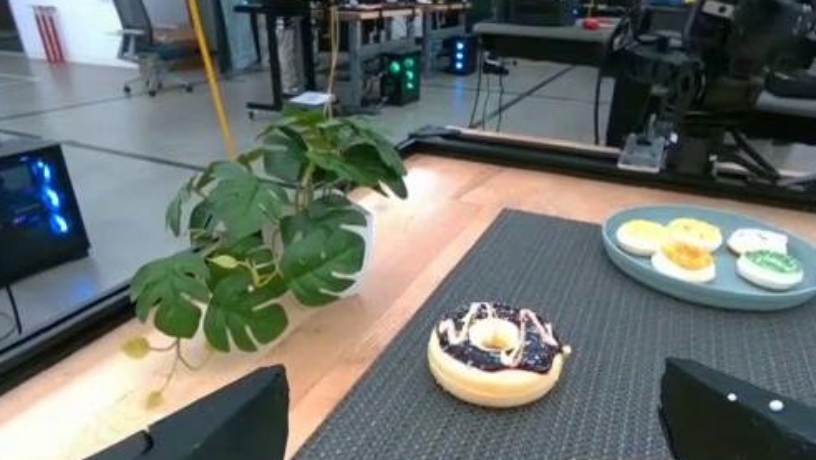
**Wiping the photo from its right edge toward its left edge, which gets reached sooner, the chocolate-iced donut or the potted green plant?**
The chocolate-iced donut

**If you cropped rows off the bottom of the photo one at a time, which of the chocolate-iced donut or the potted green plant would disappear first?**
The chocolate-iced donut

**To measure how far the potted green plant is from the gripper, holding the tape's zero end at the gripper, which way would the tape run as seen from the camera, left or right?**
Left

